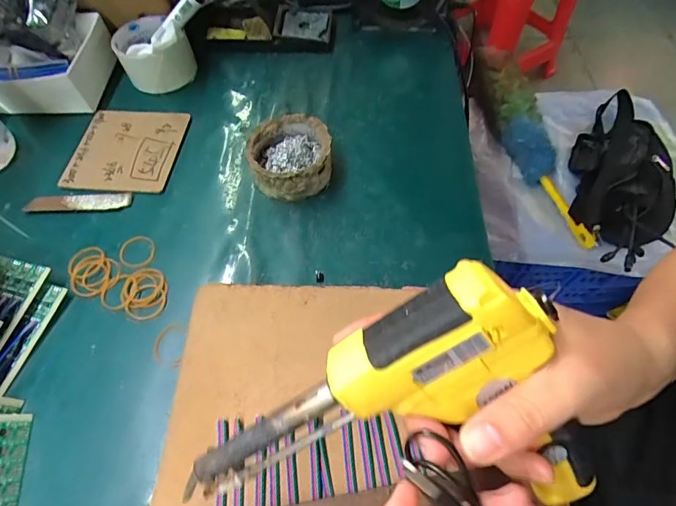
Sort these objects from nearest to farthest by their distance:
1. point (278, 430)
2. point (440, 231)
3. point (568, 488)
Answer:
point (278, 430), point (568, 488), point (440, 231)

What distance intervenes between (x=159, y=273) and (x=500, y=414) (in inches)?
12.10

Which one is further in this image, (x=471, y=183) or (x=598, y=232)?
(x=598, y=232)

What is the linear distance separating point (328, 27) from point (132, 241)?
39.4 centimetres

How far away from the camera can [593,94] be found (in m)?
1.043

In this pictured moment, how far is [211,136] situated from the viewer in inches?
18.27

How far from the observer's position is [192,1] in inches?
17.94

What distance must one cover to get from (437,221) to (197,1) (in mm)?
363

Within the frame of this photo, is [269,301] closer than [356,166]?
Yes

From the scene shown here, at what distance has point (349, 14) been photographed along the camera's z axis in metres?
0.573

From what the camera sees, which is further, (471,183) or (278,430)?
(471,183)

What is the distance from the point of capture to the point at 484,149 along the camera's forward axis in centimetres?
90.7

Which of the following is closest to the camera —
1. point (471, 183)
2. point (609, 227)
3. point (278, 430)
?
point (278, 430)

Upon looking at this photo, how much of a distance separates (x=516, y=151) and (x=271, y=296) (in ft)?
2.459

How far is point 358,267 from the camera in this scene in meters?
0.361

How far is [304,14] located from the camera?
580 mm

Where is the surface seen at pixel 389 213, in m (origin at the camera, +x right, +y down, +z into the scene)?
(0.050, -0.038, 0.396)

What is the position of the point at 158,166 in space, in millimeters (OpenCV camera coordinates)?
(-191, -92, 436)

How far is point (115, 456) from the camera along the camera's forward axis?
295 millimetres

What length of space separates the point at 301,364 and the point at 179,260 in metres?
0.156

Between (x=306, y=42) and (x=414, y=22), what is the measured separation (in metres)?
0.149

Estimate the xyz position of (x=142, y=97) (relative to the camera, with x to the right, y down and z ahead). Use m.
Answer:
(-0.242, -0.192, 0.506)

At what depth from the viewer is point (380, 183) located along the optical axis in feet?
1.395
